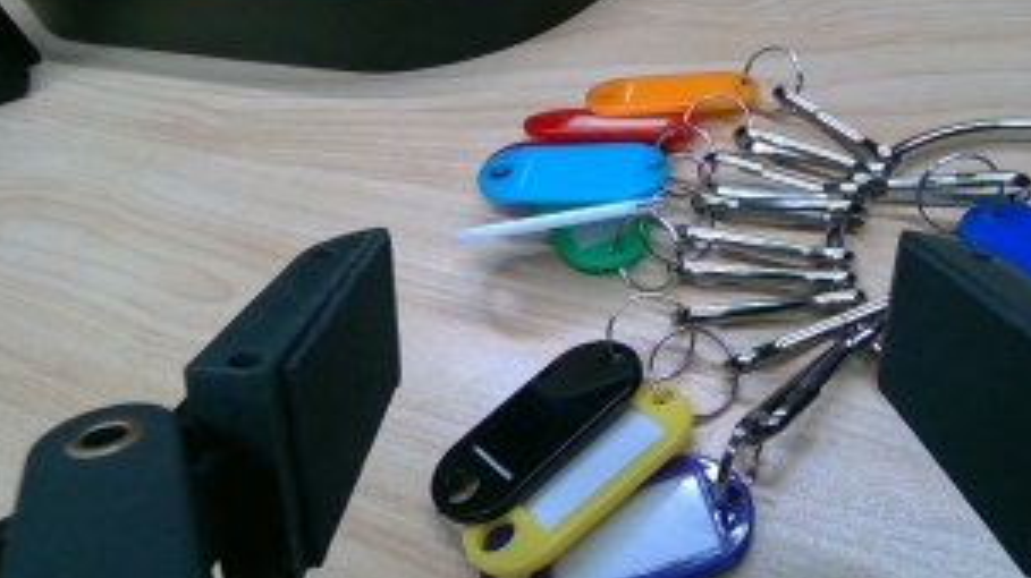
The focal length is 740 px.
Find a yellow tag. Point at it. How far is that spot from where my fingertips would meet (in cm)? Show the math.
Where the fingertips would meet: at (638, 308), depth ≈ 11.2 cm
Yellow tag: at (515, 545), depth ≈ 12.3 cm
Ahead = object depth - fingertip depth = 12.3 - 11.2 = 1.1 cm
Right of the fingertips ≈ -2.0 cm
Down from the fingertips ≈ 4.0 cm
Distance = √(ahead² + right² + down²) = √(1.1² + (-2.0)² + 4.0²) = 4.6 cm
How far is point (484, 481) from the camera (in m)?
0.13
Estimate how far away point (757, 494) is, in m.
0.13
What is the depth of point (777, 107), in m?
0.20
